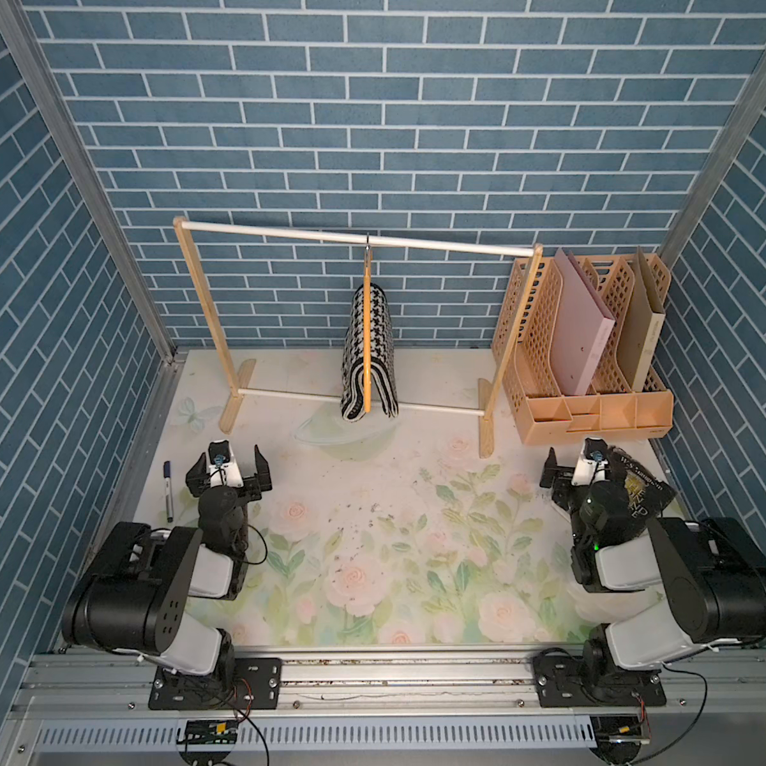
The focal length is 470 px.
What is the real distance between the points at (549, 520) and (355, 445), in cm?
42.9
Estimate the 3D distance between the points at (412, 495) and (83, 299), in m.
0.76
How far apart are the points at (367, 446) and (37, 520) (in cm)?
61.5
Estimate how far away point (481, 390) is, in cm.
114.5
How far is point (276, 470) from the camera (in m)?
1.01
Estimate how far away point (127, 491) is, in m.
1.00
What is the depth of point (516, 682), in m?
0.77
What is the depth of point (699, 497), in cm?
97.1
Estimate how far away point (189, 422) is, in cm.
108.7
